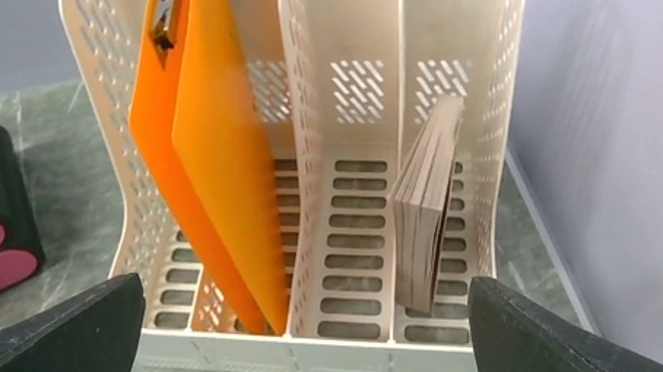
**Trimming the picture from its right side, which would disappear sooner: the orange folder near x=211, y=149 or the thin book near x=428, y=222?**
the thin book

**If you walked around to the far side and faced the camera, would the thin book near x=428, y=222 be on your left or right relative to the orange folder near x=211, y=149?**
left

